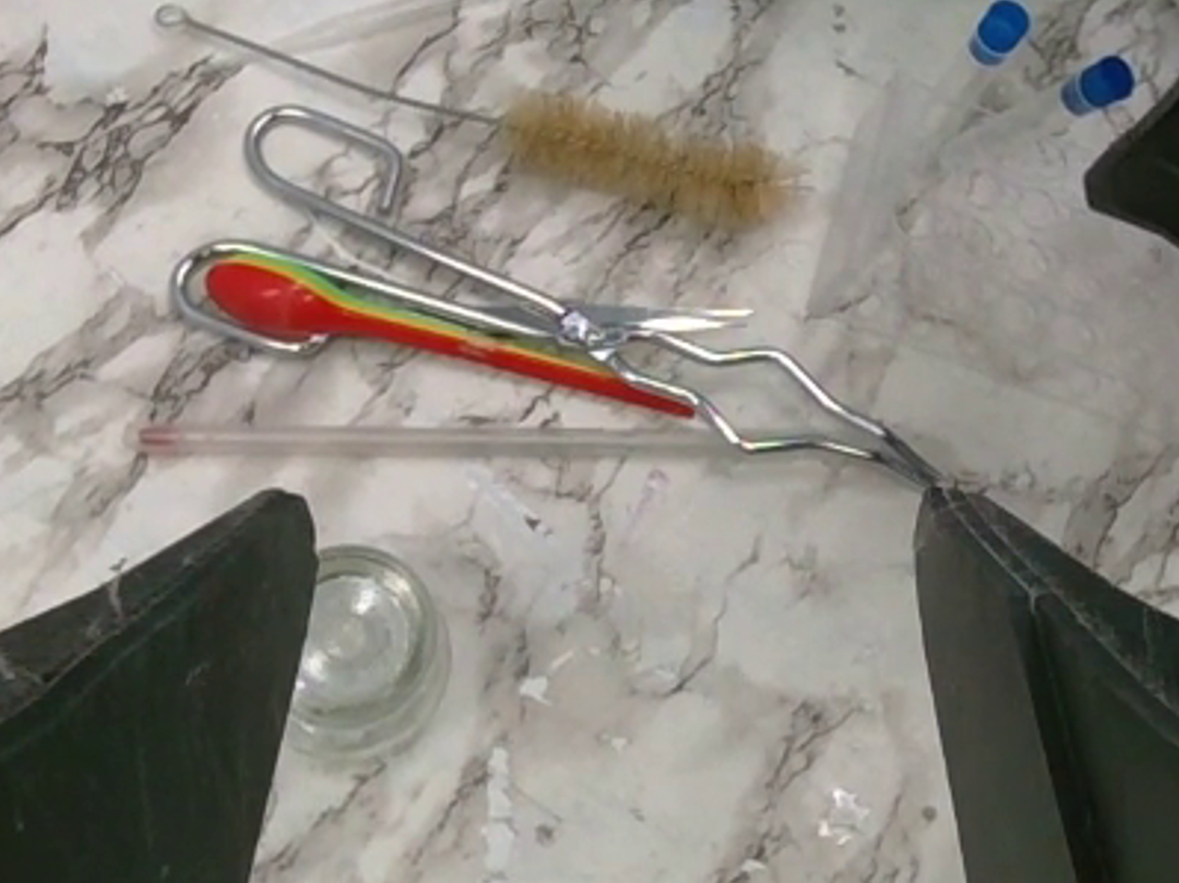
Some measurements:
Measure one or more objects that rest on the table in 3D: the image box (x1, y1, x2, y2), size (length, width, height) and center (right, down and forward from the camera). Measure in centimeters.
metal crucible tongs: [171, 106, 946, 487], [22.5, 6.5, 1.6], [-0.4, -3.8, 38.3] cm
red plastic spoon: [204, 260, 694, 419], [14.0, 1.7, 1.6], [-4.1, -2.7, 37.5] cm
brown bristle test tube brush: [157, 3, 792, 233], [19.8, 2.5, 2.2], [-3.6, -10.2, 39.3] cm
clear tube with blue cap: [807, 0, 1031, 319], [12.0, 3.1, 8.6], [10.8, -10.3, 38.2] cm

